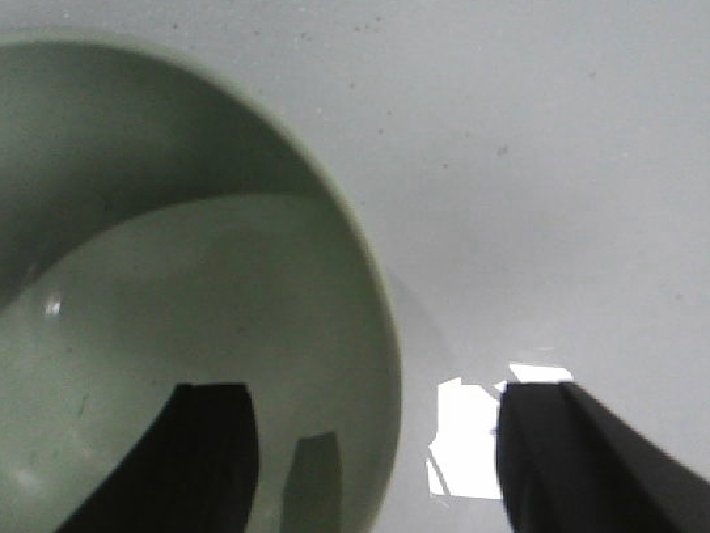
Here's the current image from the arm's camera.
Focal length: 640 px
Operator: Quick sanity check: pixel 493,185 more than 0.5 m out from the camera? Yes or no?
Robot: No
Operator: whats closer to the camera pixel 246,419 or pixel 177,204
Reply in plain English.
Robot: Pixel 246,419 is nearer the lens.
Operator: How far away from the viewer does pixel 245,358 sit? In m, please. Reply in plain English.
Robot: I'd estimate 0.186 m.
Operator: So how far away from us is pixel 21,436 in this picture? In m, please. Reply in plain English.
Robot: Its depth is about 0.188 m.
Operator: Find the depth of pixel 36,381. In m, please. Reply in plain English.
Robot: The depth is 0.188 m.
Operator: Estimate the camera's range to pixel 423,253. In m, please. Reply in plain English.
Robot: Somewhere near 0.184 m.
Operator: Calculate the distance from pixel 493,185 to pixel 36,381. In m, please. Reply in plain English.
Robot: 0.142 m
